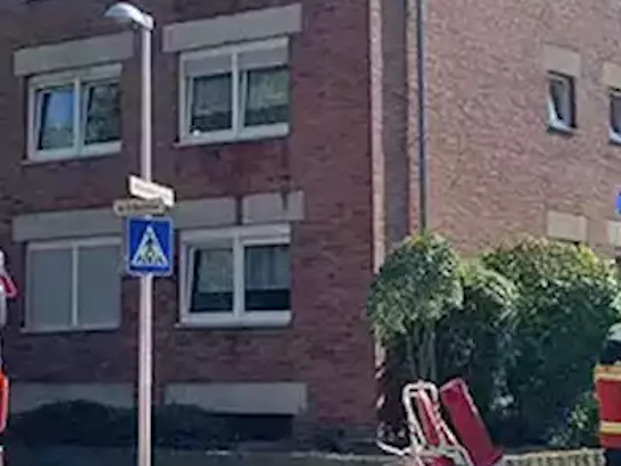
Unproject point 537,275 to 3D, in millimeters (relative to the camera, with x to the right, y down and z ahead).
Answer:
(3012, 565, 23944)

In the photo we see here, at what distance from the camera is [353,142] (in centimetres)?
2425

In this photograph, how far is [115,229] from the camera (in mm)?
26660

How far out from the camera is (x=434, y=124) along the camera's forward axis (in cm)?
2540

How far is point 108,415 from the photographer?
24934 millimetres

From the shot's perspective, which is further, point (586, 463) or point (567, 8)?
point (567, 8)

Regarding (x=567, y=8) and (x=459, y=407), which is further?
(x=567, y=8)

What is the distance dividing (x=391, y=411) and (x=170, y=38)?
6.62m

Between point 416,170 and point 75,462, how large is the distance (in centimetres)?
629

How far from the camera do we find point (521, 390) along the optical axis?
23.5m

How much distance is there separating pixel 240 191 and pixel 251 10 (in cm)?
265

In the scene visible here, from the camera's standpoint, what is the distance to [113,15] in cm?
1875

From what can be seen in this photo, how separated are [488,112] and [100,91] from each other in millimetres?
5950

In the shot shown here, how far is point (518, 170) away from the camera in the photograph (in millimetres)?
27400

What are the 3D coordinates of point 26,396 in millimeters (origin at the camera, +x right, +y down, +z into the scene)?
(-4427, 2556, 27193)

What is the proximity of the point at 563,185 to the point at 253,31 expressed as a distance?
610 centimetres

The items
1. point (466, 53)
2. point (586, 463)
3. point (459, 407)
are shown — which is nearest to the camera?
point (459, 407)

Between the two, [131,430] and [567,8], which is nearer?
[131,430]

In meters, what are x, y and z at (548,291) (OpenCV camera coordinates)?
(3.14, 0.77, 23.81)

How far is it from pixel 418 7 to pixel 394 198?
2.87 m

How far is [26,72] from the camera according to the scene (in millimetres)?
27740

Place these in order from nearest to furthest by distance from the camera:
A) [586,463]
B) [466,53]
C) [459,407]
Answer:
[459,407] → [586,463] → [466,53]

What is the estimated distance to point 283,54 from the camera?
25.2 metres
